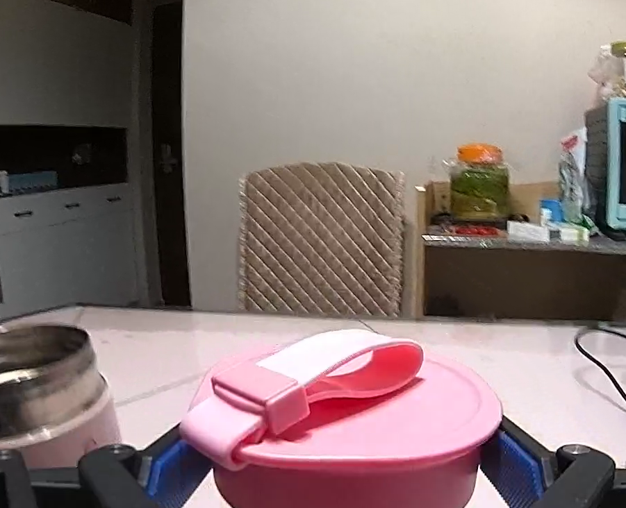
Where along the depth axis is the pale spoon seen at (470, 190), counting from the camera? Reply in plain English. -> I can't spot any pale spoon.
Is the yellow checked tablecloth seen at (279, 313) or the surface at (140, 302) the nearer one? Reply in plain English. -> The camera can't see the yellow checked tablecloth from here.
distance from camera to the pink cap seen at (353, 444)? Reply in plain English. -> In this image, the depth of the pink cap seen at (353, 444) is roughly 0.108 meters.
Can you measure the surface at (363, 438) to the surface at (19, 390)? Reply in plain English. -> Measured in 3D, the distance from the surface at (363, 438) to the surface at (19, 390) is 0.121 meters.
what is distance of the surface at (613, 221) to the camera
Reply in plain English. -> The camera is separated from the surface at (613, 221) by 0.962 meters.
